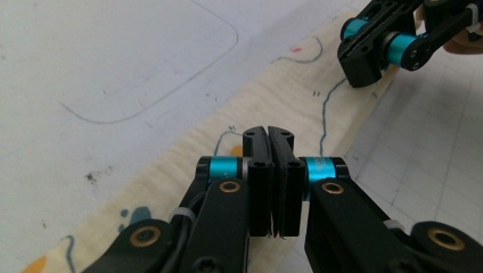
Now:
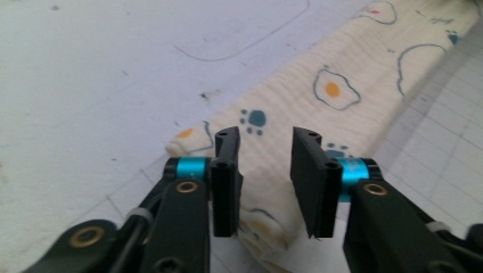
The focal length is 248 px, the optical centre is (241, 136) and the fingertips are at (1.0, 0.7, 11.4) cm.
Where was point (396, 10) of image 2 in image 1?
[323, 43]
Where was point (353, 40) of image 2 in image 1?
[269, 91]
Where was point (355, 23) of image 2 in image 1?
[273, 68]
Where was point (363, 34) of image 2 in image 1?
[281, 81]
